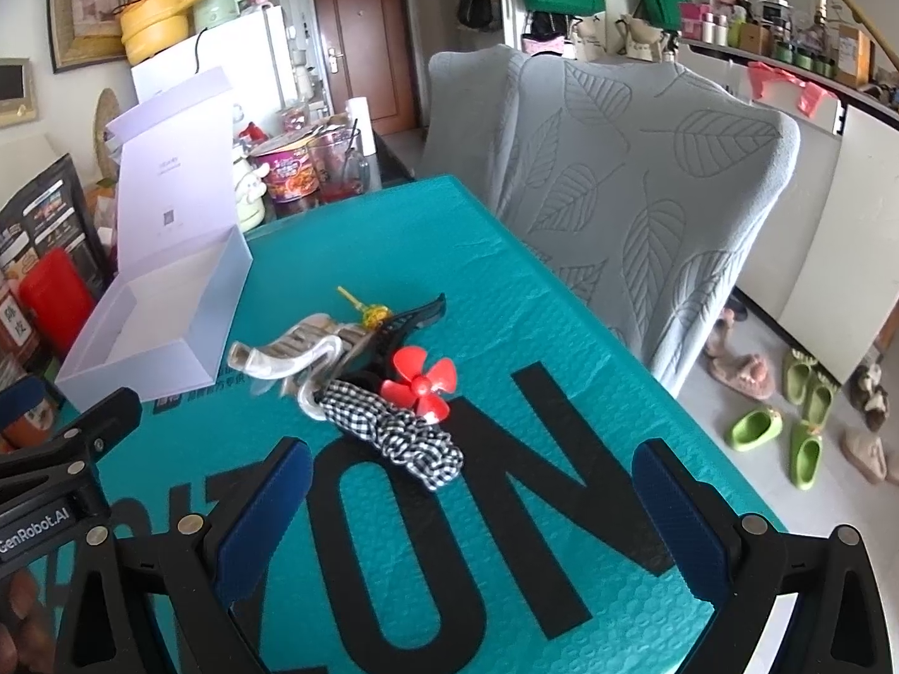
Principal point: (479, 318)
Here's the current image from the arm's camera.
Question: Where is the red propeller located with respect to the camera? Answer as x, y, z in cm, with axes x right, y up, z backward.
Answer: (-3.6, -4.4, -24.4)

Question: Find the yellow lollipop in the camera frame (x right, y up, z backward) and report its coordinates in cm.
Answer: (-7.9, 0.8, -30.6)

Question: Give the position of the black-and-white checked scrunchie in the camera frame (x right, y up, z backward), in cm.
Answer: (-3.2, -6.4, -20.4)

